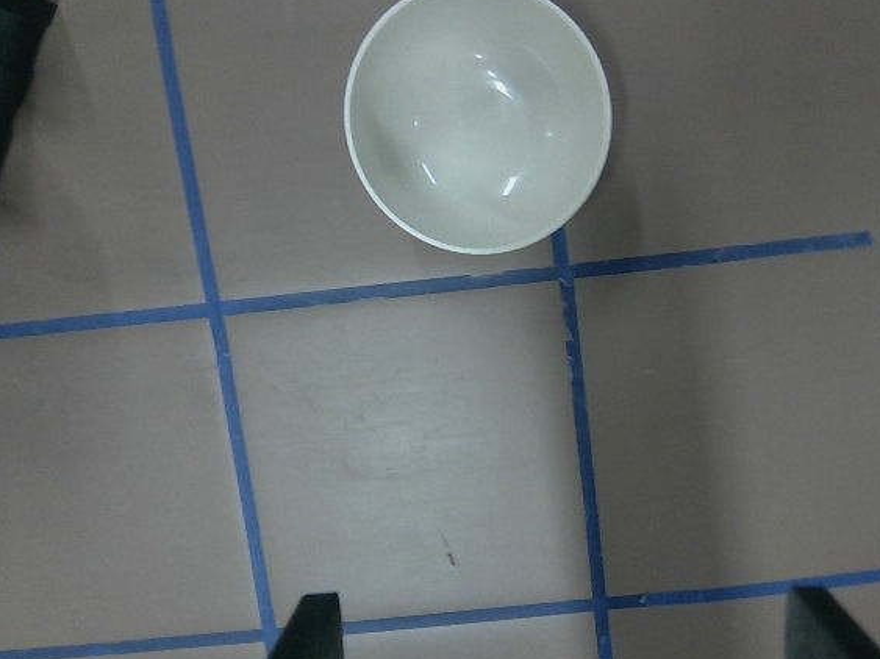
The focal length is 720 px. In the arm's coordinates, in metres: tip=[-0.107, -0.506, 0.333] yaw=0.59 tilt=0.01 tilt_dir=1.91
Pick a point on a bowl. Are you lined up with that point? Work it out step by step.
Bowl: pixel (479, 114)
Where the gripper would land: (522, 378)
Offset right in the picture ≈ -0.027 m
Offset up in the picture ≈ 0.178 m
Picture right, in the arm's axes = (cos(yaw), sin(yaw)) = (cos(0.59), sin(0.59)) = (0.831, 0.556)
Picture up, in the arm's axes = (-sin(yaw), cos(yaw)) = (-0.556, 0.831)
Move = offset right · picture right + offset up · picture up = -0.027 · (0.831, 0.556) + 0.178 · (-0.556, 0.831) = (-0.121, 0.133) m
Goal = tip + move = (-0.107, -0.506) + (-0.121, 0.133) = (-0.228, -0.373) m
Distance to move = √((-0.121)² + 0.133²) = 0.180 m
Lined up (within 0.02 m)? 0.180 ≥ 0.02, so no
